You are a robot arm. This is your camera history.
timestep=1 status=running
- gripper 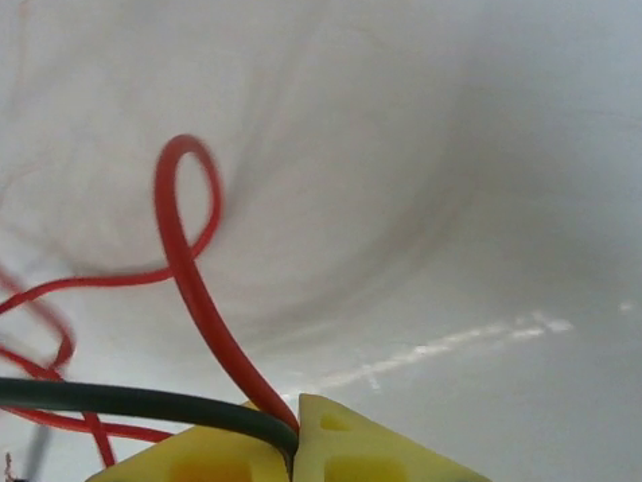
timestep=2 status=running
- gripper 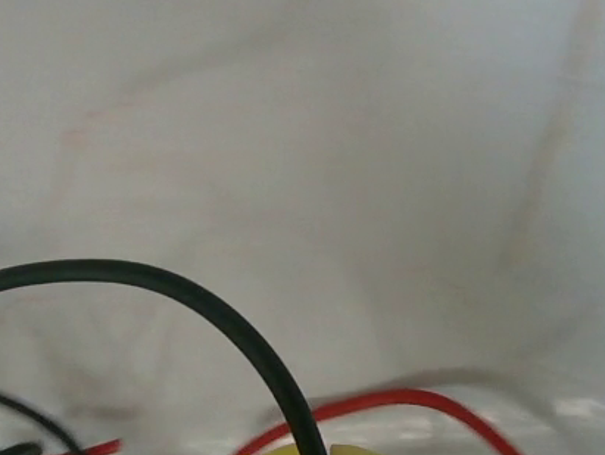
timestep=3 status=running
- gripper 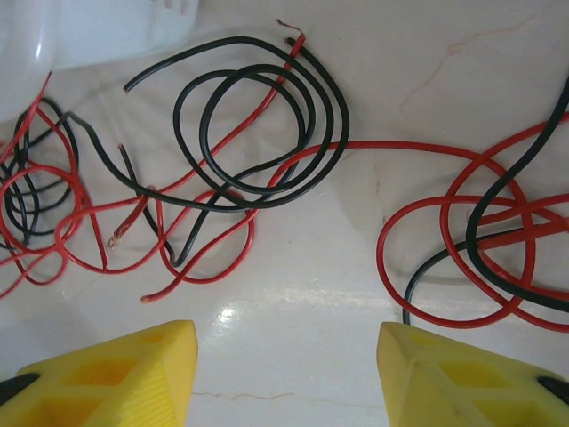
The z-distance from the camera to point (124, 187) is 23 centimetres.
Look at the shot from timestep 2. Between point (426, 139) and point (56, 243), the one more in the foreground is point (426, 139).
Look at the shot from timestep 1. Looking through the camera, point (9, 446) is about 20 centimetres away.
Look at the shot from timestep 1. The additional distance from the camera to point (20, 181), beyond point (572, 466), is 3 centimetres.
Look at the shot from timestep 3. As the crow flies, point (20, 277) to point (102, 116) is 19 centimetres.
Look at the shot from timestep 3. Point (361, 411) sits 19 centimetres from the camera.
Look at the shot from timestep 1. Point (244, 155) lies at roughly 13 centimetres from the camera.
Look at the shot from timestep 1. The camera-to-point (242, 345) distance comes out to 15 centimetres.
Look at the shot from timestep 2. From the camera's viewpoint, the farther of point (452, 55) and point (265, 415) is point (265, 415).
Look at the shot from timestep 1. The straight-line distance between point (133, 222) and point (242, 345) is 5 centimetres.
